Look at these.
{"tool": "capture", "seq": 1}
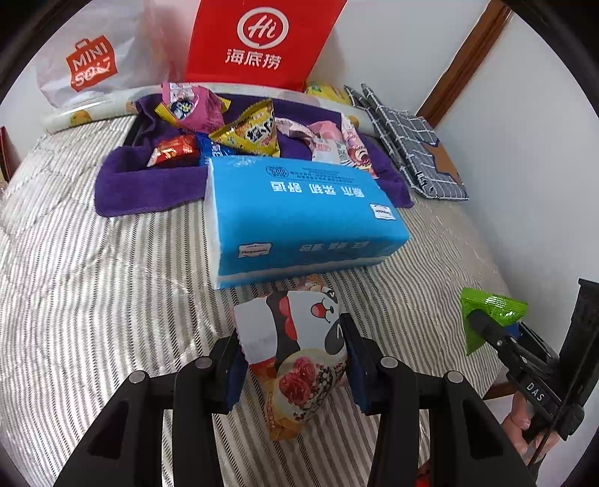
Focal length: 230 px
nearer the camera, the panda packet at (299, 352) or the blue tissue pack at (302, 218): The panda packet.
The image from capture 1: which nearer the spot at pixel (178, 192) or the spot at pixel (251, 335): The spot at pixel (251, 335).
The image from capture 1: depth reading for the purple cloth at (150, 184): 151 mm.
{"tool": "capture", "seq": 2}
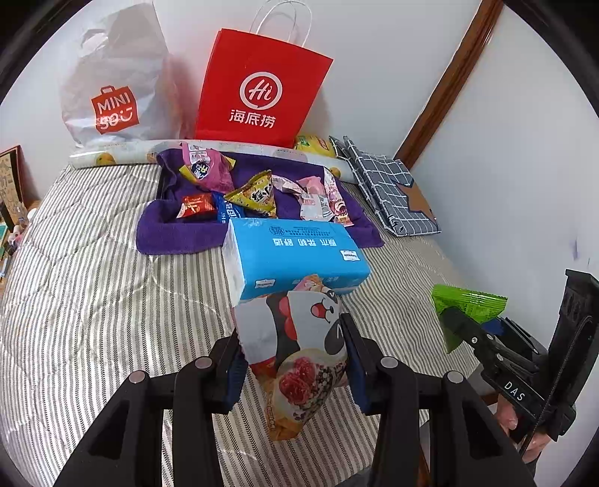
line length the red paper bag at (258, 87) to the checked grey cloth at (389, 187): 412 mm.
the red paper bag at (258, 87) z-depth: 349 mm.
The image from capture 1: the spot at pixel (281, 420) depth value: 75 mm.
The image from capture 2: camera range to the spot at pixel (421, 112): 591 mm.
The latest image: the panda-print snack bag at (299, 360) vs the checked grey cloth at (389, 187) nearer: The panda-print snack bag.
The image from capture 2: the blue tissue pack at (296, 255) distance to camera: 234 mm.
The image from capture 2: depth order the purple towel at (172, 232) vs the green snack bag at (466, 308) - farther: The purple towel.
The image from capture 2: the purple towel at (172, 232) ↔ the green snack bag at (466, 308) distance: 300 mm.
